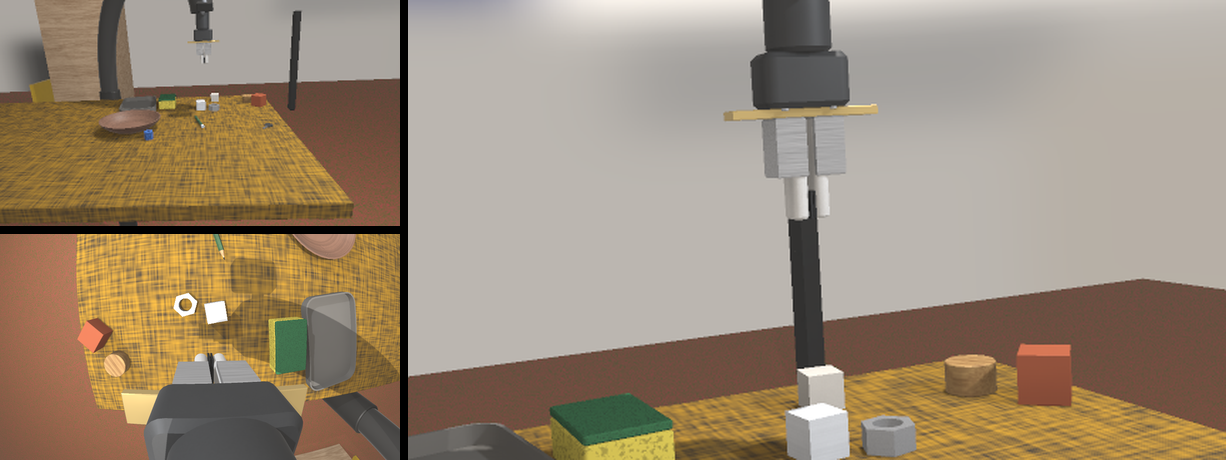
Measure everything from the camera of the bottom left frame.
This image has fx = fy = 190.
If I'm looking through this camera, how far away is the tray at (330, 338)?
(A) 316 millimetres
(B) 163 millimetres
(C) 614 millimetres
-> A
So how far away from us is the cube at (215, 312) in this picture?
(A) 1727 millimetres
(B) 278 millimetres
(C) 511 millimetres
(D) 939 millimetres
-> B
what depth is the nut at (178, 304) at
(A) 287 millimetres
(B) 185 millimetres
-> A
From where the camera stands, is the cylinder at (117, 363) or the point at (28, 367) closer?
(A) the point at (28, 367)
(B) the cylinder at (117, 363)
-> B
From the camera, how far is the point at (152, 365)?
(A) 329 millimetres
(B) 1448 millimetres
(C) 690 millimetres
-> A
